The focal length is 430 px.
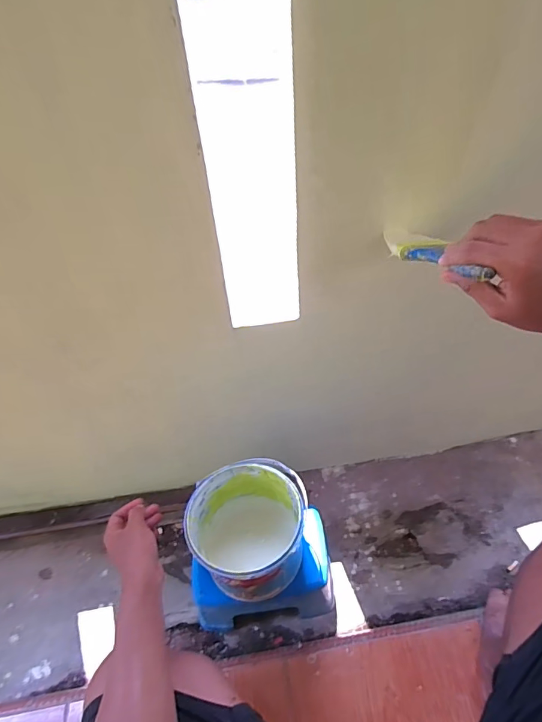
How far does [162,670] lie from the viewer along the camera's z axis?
0.48 m

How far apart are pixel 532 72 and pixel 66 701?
1143 mm

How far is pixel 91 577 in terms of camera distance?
0.91 m

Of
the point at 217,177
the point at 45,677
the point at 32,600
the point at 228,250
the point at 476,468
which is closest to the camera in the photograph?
the point at 217,177

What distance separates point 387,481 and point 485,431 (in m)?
0.29

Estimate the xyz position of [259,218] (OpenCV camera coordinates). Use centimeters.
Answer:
(-1.0, -16.2, 54.1)

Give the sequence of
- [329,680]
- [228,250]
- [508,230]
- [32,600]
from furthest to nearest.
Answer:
[32,600] > [329,680] > [228,250] > [508,230]

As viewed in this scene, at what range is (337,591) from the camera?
852mm

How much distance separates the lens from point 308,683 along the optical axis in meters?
0.71

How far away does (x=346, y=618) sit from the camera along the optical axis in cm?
81.8

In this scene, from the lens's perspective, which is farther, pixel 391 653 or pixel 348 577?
pixel 348 577

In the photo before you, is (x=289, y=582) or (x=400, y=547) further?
(x=400, y=547)

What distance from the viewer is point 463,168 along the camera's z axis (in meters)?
0.51

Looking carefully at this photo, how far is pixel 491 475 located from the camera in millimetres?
979

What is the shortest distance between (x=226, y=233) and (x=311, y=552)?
0.57 meters

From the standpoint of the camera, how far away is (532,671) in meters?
0.38

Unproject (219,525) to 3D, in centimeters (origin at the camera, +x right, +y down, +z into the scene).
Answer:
(-9.1, 30.4, 76.6)

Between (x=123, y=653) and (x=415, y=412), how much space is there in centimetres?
79.7

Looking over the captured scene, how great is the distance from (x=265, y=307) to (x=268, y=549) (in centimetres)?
48.8

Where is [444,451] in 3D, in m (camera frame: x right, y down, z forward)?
(0.448, 0.236, 1.050)

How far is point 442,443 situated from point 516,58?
0.81 meters

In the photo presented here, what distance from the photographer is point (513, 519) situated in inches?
36.24

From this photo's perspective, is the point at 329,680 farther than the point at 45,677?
No
